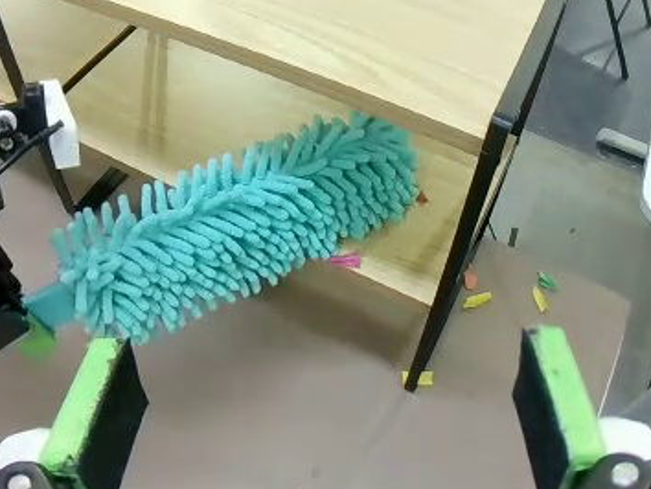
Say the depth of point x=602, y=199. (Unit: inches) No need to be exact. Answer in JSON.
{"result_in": 70}
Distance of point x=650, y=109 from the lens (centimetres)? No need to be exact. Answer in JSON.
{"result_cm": 200}
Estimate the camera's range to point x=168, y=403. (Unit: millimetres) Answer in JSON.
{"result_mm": 602}
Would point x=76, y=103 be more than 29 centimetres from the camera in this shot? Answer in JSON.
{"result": true}
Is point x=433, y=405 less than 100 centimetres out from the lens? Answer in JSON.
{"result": true}
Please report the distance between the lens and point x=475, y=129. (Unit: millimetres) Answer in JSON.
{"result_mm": 340}
